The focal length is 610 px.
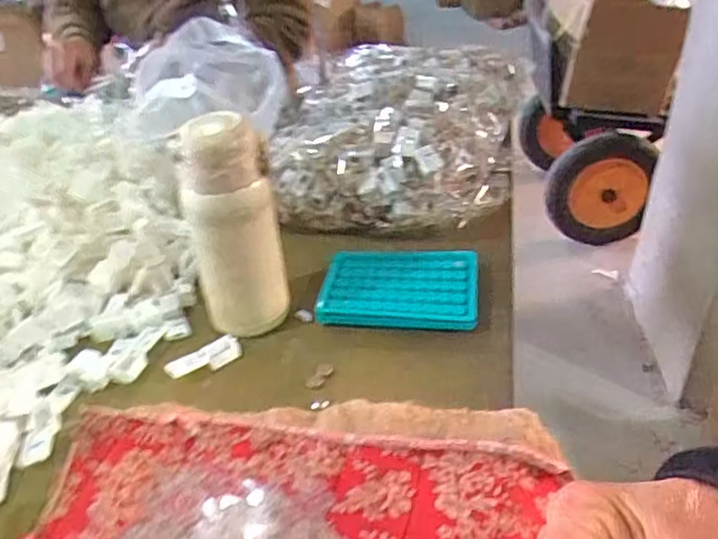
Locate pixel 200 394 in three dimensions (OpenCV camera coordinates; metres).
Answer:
(-0.117, 0.093, 0.456)

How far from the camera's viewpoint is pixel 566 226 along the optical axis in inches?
67.09

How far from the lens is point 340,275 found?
55.4 cm

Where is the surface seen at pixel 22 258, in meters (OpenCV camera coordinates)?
(-0.299, -0.010, 0.546)

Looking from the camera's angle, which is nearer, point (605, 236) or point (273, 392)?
point (273, 392)

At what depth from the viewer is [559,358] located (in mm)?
1436

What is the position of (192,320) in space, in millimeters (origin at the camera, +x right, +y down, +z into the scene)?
(-150, 47, 556)

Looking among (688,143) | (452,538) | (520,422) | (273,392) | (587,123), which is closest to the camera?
(452,538)

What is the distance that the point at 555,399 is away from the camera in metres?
1.30

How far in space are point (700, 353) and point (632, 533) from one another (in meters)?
1.12

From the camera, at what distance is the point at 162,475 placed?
392 mm

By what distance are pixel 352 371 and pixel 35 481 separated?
22.8 centimetres

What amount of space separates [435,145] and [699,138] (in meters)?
0.75

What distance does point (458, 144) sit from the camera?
1.938ft

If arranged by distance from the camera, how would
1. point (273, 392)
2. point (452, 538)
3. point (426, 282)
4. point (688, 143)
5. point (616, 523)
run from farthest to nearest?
point (688, 143), point (426, 282), point (273, 392), point (452, 538), point (616, 523)

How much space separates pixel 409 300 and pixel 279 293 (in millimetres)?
108

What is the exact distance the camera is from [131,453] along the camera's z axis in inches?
15.98

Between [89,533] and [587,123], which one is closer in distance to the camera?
[89,533]

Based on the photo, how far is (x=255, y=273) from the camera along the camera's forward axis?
47.8 cm

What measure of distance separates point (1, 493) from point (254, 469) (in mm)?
165

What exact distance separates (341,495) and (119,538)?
13.0 centimetres

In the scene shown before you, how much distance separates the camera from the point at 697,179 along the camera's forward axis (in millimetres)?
1092

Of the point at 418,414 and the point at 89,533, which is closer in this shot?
the point at 89,533
